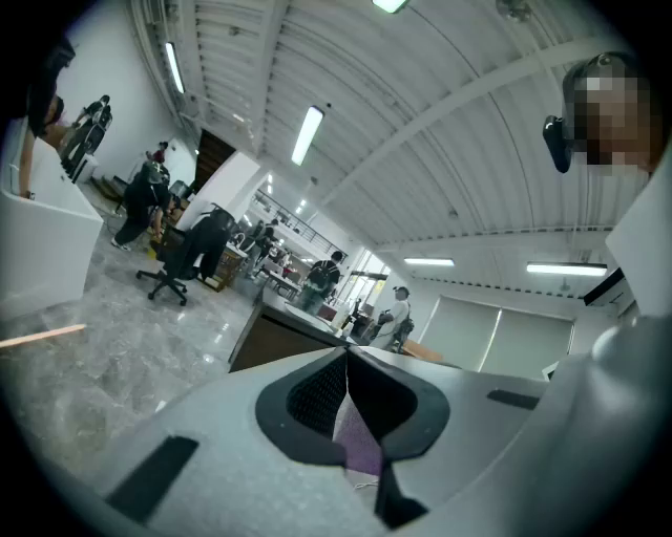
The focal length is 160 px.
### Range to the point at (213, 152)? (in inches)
112.5

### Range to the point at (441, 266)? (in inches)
139.9

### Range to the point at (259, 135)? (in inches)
90.1

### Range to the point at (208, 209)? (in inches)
116.2

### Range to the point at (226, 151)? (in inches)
113.4

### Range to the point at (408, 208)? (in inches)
97.7

